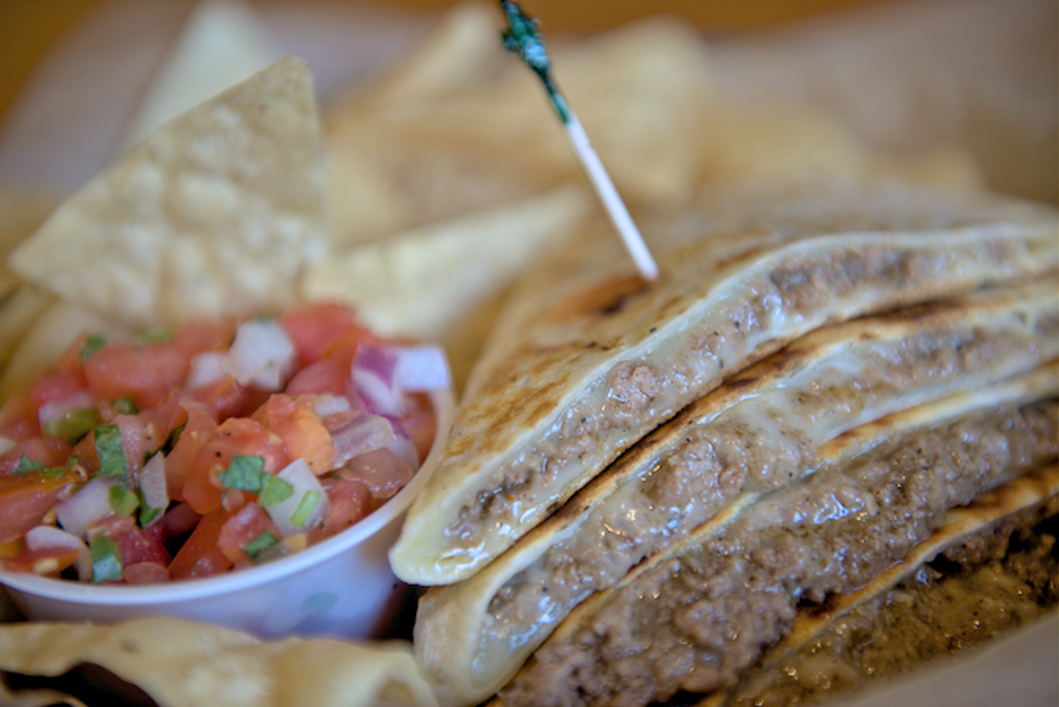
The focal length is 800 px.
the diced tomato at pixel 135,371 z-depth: 4.6 in
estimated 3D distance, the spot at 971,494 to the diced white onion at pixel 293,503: 3.8 in
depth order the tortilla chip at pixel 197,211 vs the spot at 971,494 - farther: the tortilla chip at pixel 197,211
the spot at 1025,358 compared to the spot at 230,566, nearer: the spot at 230,566
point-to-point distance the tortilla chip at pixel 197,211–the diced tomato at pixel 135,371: 1.6 in
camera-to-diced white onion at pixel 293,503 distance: 4.1 in
